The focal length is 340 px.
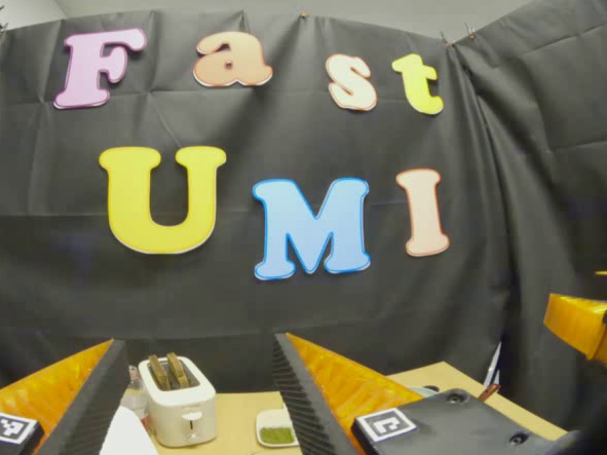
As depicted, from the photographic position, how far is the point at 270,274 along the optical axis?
950mm

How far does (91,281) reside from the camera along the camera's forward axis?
77.1 centimetres

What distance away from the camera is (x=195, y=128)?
0.877 metres

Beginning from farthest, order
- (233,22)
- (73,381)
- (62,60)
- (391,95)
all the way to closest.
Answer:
1. (391,95)
2. (233,22)
3. (62,60)
4. (73,381)

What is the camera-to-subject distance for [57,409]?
78mm

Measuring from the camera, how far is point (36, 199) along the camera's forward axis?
71.1 cm

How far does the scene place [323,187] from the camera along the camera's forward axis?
3.305 feet

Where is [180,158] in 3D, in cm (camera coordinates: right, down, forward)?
(-33.9, -21.9, 84.8)

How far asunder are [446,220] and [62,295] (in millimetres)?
1310

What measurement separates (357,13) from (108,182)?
8.095 ft

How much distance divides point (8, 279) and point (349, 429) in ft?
3.458

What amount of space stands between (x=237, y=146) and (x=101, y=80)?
1.691ft

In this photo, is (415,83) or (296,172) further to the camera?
(415,83)

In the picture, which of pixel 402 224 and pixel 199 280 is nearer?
pixel 199 280

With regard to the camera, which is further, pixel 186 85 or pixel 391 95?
pixel 391 95

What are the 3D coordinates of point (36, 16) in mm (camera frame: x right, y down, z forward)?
(-1851, -1832, 1339)

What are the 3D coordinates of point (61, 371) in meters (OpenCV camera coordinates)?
(-0.100, 0.079, 0.104)

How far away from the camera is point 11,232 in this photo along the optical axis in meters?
0.674

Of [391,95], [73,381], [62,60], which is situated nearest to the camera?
[73,381]

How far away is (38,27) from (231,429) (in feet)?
5.349

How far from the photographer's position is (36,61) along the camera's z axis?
69.3cm

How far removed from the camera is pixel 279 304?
3.155ft

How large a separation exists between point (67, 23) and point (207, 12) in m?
0.543
